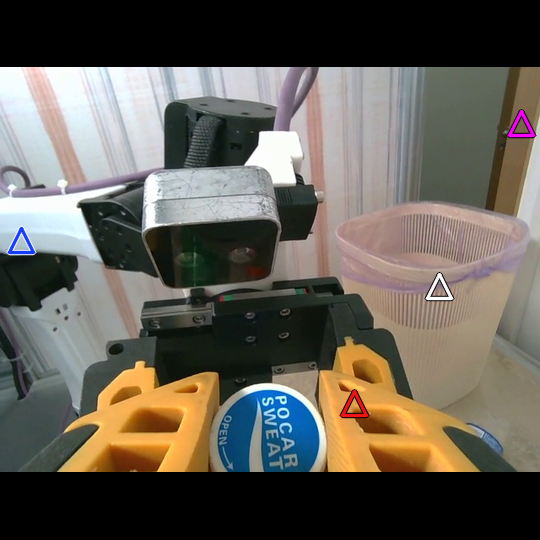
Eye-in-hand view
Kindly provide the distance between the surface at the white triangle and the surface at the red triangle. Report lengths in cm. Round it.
42 centimetres
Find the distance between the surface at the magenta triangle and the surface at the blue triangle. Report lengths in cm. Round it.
83 centimetres
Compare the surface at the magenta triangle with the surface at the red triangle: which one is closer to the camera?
the surface at the red triangle
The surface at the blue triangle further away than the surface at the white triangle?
nope
